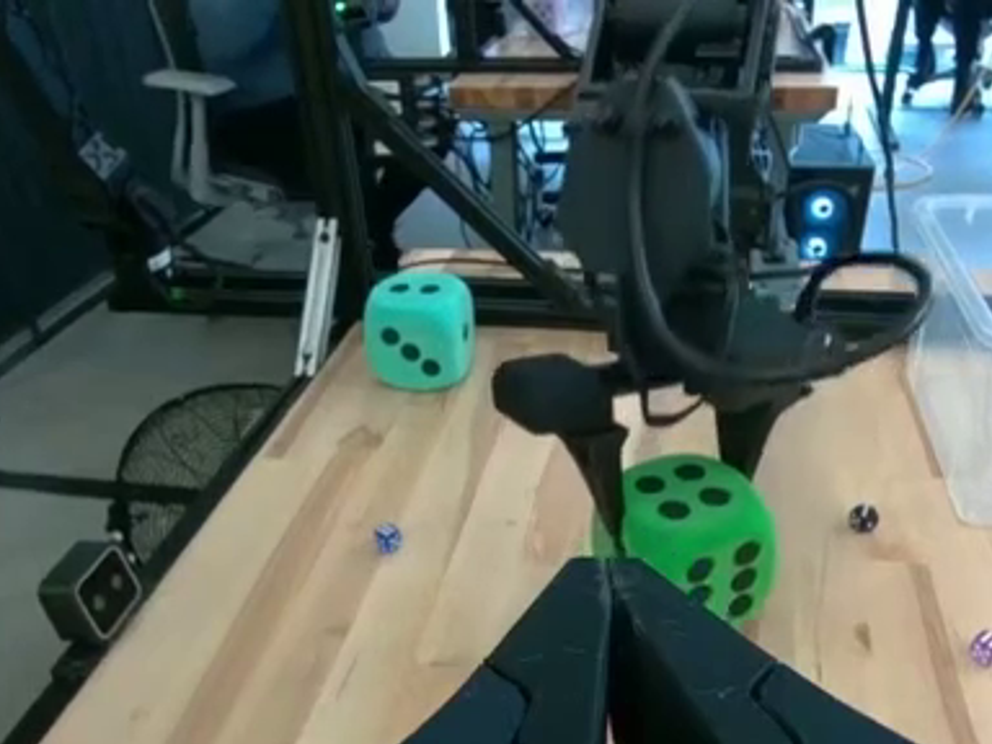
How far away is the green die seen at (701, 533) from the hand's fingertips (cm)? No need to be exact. I estimate 32 cm.
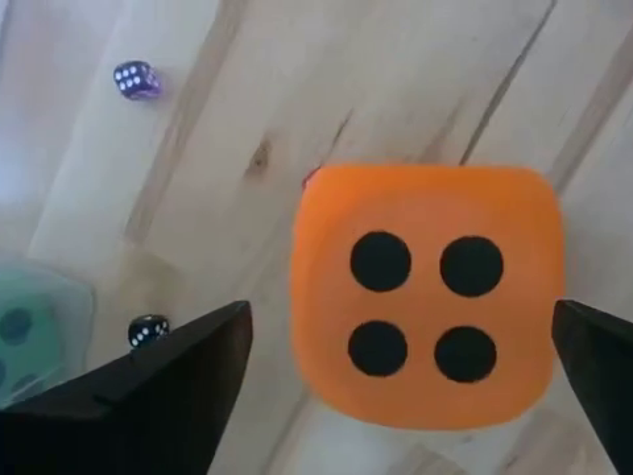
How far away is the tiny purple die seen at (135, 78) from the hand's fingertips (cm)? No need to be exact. I estimate 16 cm.
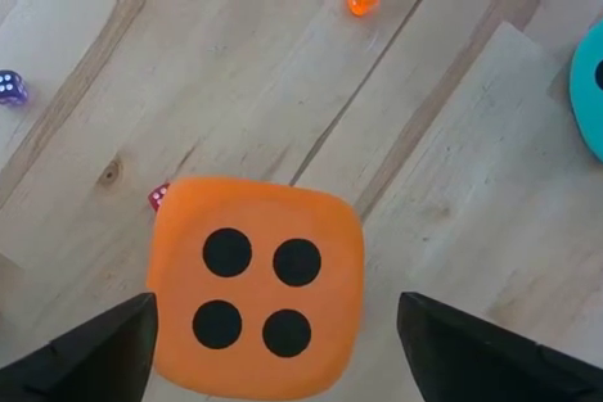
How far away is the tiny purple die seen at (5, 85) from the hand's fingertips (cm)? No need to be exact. I estimate 18 cm.
